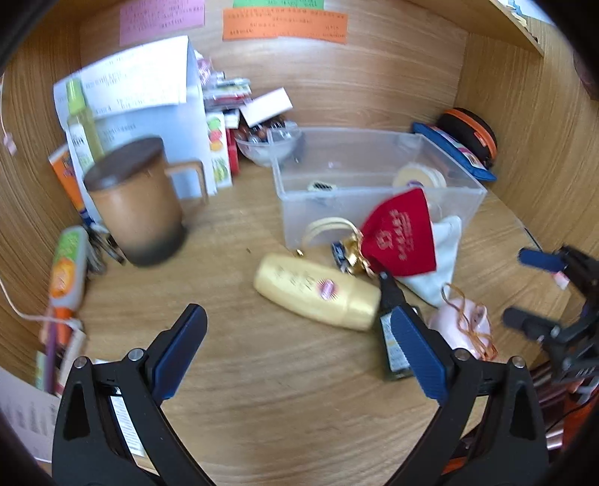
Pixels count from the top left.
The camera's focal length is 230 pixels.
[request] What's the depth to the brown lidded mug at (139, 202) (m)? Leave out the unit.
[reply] 0.161
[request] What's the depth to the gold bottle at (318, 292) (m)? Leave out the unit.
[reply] 0.179
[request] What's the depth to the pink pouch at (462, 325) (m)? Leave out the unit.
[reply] 0.136
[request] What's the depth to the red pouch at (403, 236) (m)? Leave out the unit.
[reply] 0.182
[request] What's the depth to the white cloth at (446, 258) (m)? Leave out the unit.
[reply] 0.202
